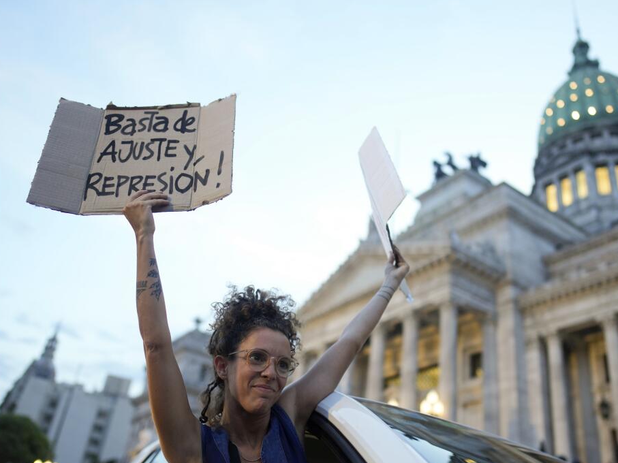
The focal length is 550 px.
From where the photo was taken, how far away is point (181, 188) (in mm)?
2487

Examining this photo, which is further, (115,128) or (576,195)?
(576,195)

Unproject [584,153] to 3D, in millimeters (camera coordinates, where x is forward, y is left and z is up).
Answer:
(48081, -24069, 6809)

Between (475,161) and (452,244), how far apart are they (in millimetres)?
16977

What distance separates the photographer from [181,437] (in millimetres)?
1661

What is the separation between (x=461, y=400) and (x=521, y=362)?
13.5 ft

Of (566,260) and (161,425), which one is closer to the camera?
(161,425)

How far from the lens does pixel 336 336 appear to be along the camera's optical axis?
31.5 m

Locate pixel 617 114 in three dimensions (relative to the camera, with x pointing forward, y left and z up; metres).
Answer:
(50.66, -28.43, 10.75)

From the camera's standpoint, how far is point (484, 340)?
2721 centimetres

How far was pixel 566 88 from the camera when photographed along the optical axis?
56869 millimetres

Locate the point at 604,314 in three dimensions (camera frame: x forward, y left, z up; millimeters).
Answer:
(23668, -12796, -3595)

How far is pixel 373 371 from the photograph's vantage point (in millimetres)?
29084

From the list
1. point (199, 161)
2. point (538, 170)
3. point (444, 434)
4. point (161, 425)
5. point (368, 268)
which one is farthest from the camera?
point (538, 170)

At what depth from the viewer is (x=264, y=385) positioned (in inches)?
73.0

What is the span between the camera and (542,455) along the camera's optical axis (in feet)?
7.94

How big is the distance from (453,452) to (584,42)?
75.0 m

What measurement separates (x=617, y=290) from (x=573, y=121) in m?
33.8

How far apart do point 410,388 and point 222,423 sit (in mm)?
25346

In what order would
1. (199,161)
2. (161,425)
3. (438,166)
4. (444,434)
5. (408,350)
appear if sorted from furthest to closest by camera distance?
(438,166), (408,350), (199,161), (444,434), (161,425)

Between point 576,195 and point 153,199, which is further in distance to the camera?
point 576,195

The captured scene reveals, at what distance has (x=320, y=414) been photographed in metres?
2.02

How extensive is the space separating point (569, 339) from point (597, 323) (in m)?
2.42
